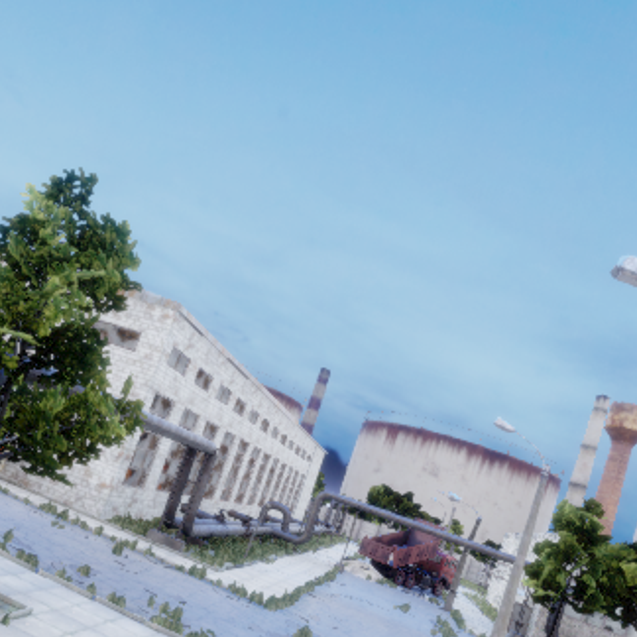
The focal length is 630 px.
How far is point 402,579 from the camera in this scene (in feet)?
169

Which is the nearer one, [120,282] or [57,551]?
[120,282]

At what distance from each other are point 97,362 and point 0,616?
556 cm

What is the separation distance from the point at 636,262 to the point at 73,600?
14264 millimetres

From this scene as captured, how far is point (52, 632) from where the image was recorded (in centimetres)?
1192

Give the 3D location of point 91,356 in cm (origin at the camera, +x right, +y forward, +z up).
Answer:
(-473, 1235, -81)

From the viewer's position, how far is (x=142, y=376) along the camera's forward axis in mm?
30397

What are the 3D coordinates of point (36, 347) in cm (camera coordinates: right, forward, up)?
(-592, 1231, -60)

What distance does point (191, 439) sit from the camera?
82.9 ft

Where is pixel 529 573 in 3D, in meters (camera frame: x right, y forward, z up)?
(12.40, 39.54, -15.66)

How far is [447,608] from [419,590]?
9036mm

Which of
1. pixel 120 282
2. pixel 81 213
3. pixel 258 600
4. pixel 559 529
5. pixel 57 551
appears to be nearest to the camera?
pixel 120 282

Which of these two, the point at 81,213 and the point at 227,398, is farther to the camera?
the point at 227,398

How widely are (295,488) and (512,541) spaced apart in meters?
24.8

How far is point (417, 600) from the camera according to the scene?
46.3m

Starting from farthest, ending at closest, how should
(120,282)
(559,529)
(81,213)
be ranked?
(559,529) > (81,213) > (120,282)

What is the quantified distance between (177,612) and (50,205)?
11393mm

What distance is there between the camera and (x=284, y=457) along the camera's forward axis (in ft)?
214

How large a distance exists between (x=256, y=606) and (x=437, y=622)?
1884cm

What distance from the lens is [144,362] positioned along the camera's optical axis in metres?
30.6

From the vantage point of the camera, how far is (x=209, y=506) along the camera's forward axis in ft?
147

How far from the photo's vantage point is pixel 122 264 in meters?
12.9
